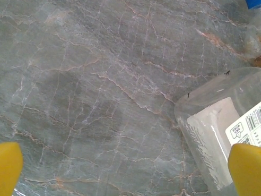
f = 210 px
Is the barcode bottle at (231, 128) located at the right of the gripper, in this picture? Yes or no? yes
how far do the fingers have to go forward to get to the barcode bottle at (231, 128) roughly 66 mm
